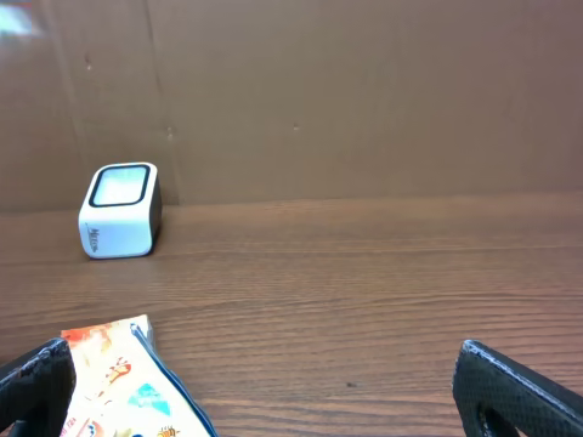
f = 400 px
The scene depth at pixel x=437, y=142 is 598 millimeters.
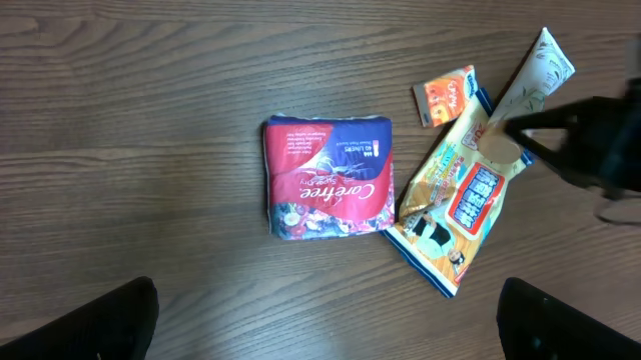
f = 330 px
The scene depth at the Carefree pack at x=329, y=179 is 319 millimeters.
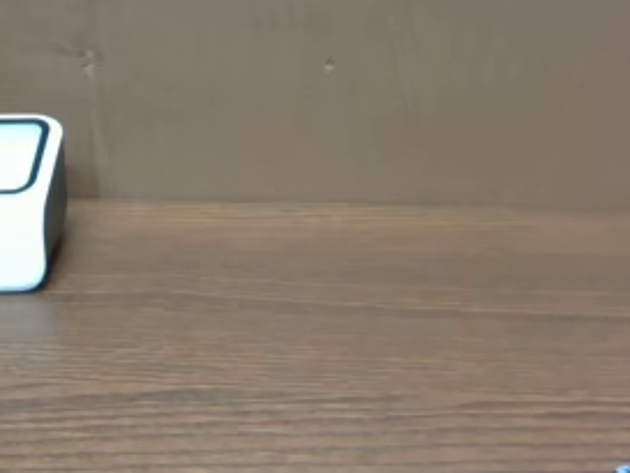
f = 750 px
The scene depth at the brown cardboard wall at x=425, y=8 is 572 millimeters.
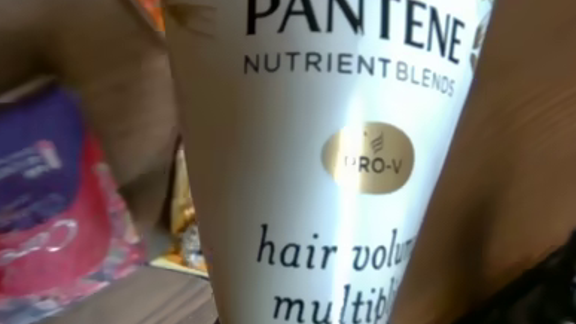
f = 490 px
The scene depth at pixel x=514, y=72 is 465 millimeters.
